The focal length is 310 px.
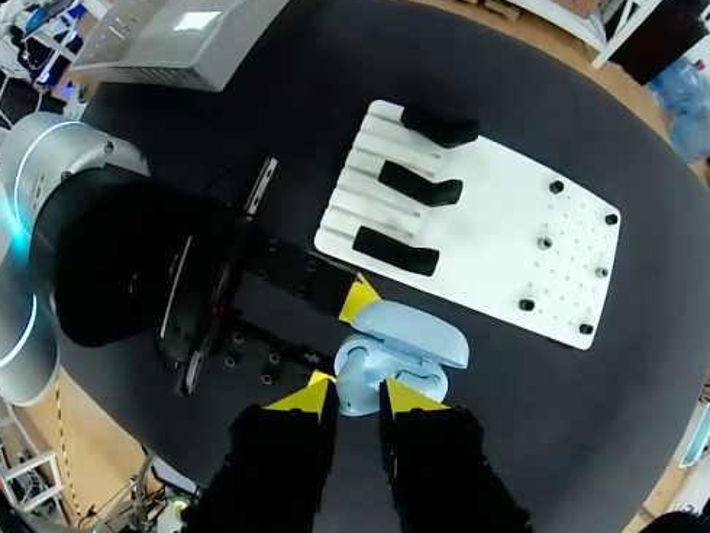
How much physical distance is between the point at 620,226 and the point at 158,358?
1.779ft

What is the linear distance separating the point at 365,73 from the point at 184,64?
189 mm

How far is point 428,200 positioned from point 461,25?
257mm

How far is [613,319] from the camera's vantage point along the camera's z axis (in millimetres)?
243

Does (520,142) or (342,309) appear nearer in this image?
(342,309)

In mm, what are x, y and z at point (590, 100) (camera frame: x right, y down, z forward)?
(290, -210, 254)

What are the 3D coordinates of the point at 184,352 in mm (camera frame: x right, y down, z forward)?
(-83, 41, 128)

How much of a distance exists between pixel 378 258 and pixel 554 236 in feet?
0.566

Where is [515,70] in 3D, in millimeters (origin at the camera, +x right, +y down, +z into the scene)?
(182, -229, 265)

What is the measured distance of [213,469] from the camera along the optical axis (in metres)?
0.274

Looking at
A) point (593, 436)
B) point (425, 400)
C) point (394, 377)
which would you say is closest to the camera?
point (425, 400)

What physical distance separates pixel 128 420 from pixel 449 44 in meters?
0.622

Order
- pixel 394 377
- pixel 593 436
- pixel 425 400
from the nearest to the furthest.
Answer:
pixel 425 400, pixel 394 377, pixel 593 436

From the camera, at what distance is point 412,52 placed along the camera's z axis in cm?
27.6

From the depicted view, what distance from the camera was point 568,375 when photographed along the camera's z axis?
246 mm

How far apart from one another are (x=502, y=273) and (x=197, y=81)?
1.232 feet

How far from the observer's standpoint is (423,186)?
0.240m

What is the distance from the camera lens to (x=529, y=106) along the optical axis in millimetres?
262

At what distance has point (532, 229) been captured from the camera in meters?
0.250

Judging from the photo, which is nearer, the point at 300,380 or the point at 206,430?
the point at 300,380

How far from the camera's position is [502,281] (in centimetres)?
25.1

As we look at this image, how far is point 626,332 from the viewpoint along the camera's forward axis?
9.44 inches

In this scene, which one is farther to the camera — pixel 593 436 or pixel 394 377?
pixel 593 436
